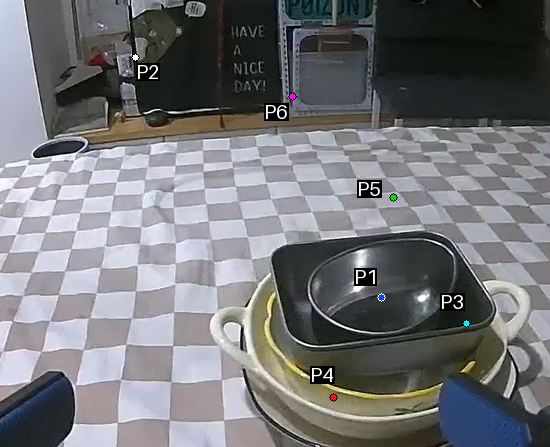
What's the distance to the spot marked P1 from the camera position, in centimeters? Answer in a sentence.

The spot marked P1 appears at a camera distance of 39.0 cm.

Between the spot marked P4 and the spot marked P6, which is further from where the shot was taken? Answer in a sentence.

Of the spot marked P6 and the spot marked P4, the more remote from the camera is the spot marked P6.

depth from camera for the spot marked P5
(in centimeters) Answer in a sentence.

The estimated depth of the spot marked P5 from the camera is 65.2 cm.

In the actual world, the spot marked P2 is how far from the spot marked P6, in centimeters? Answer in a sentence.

A straight line from the spot marked P2 to the spot marked P6 would be 69.0 cm long.

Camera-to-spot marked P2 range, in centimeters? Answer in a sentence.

The spot marked P2 sits 223.4 cm from the camera.

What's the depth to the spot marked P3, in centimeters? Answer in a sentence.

The z-distance from the camera to the spot marked P3 is 33.5 cm.

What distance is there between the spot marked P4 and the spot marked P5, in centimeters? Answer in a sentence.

The actual distance between the spot marked P4 and the spot marked P5 is close to 37.9 cm.

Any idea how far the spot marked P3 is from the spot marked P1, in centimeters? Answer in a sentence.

The straight-line distance between the spot marked P3 and the spot marked P1 is 7.3 cm.

